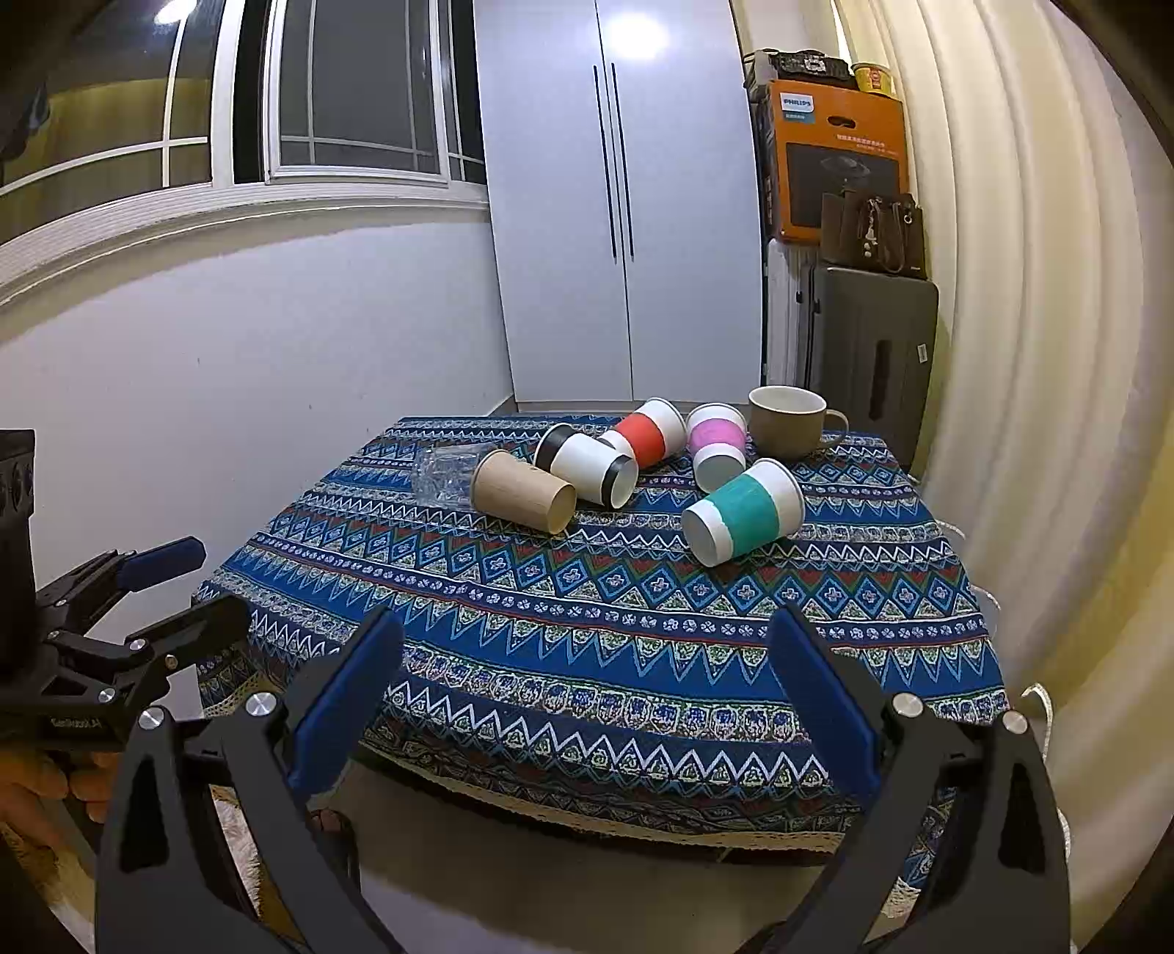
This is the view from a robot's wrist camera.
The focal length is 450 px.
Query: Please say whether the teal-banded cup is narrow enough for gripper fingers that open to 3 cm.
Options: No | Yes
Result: No
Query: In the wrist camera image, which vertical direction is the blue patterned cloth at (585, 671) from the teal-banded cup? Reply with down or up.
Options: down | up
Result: down
